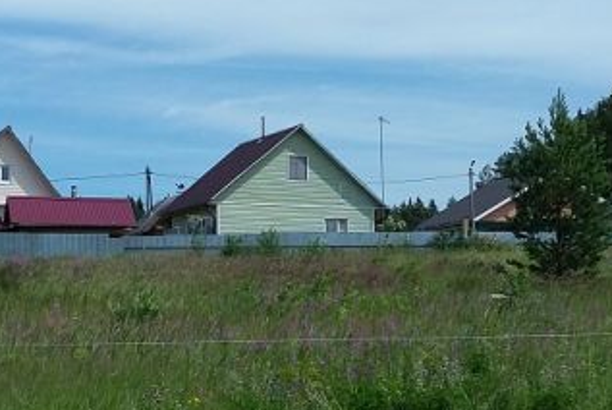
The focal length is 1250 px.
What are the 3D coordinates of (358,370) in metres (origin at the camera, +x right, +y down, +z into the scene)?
(0.37, 1.16, 8.80)

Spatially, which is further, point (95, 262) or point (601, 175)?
point (95, 262)

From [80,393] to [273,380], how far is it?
1.33 m

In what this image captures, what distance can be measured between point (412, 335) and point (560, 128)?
13874 mm

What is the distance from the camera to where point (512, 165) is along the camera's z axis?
918 inches

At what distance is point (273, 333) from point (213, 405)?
2.11 meters

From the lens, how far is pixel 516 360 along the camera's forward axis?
915 centimetres

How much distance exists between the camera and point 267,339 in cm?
965

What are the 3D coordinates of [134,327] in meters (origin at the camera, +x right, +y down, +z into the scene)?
(-1.44, 1.03, 10.43)

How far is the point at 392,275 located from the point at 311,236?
22.8 metres

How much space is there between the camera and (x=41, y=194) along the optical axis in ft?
216

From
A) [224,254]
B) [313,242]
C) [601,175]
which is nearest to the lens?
[601,175]

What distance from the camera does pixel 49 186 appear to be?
6610 cm

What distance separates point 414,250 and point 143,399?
28.9 m

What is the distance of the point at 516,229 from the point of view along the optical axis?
23.5 metres

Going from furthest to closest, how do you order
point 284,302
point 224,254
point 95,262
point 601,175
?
point 224,254 → point 95,262 → point 601,175 → point 284,302

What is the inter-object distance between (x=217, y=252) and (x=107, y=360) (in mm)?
28665

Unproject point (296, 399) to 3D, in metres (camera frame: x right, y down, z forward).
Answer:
(-0.06, 1.30, 8.35)

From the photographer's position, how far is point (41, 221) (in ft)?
185

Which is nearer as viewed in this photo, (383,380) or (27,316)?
(383,380)

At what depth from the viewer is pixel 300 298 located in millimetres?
14804

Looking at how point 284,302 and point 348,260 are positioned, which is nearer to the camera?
point 284,302

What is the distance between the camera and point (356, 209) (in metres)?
52.0
